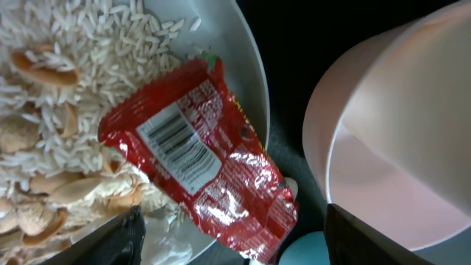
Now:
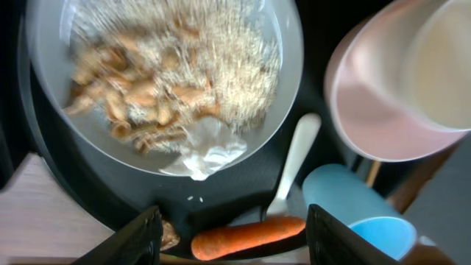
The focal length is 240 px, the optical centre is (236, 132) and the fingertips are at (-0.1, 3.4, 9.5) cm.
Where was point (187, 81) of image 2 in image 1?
[60, 166]
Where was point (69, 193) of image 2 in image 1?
out of view
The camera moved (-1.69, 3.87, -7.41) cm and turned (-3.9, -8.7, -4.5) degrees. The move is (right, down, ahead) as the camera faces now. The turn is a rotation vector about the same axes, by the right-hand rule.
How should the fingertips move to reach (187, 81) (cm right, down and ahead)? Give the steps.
In image 1: (60, 166)
Lens distortion: small
Corrected for the turn = (60, 166) rotated by (3.9, 8.7, 4.5) degrees = (110, 136)
Shift in x = 110 - 187 = -77 px
Pixels from centre = 110 - 236 = -126 px
Depth = (focal length * move right - pixels from centre * move ahead) / shift = (240 * (-1.69) - (-126) * (-7.41)) / (-77) = (-405.6 - 933.66) / (-77) = -1339.26 / (-77) = 17.4 cm
Right of the camera = (x - centre x) * depth / focal length = (187 - 236) * 17.4 / 240 = -3.6 cm
Down from the camera = (y - centre y) * depth / focal length = (81 - 132) * 17.4 / 240 = -3.7 cm
From the fingertips = (right, down, depth) - fingertips = (-3.6, -3.7, 17.4) - (-0.1, 3.4, 9.5) = (-3.5, -7.1, 7.9) cm
Would the fingertips close on that exact spot? no
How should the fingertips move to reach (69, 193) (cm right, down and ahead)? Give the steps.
In image 1: out of view, so can't triangulate
Depth by eye ≈ 22.0 cm
Right of the camera ≈ -15.5 cm
Down from the camera ≈ 5.6 cm
From the fingertips = (right, down, depth) - fingertips = (-15.5, 5.6, 22.0) - (-0.1, 3.4, 9.5) = (-15.4, 2.2, 12.5) cm
Would the fingertips close on that exact spot? no
